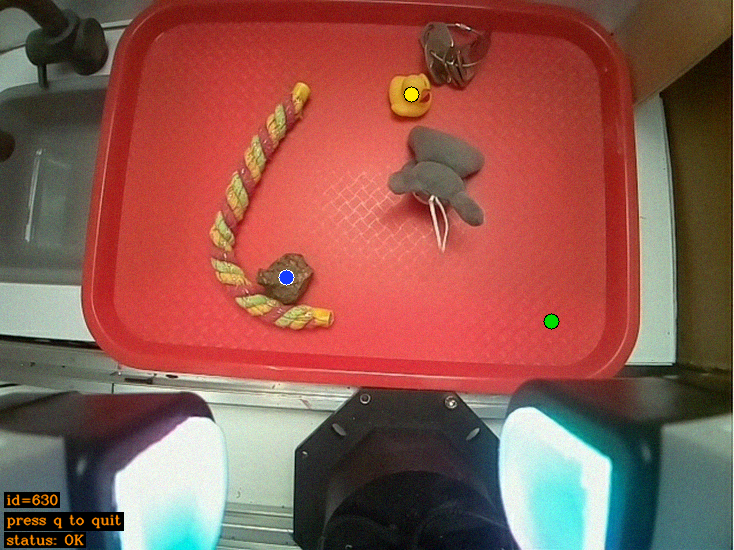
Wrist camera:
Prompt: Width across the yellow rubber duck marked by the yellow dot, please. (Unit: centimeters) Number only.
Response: 3

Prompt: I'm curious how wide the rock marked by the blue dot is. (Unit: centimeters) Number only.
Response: 4

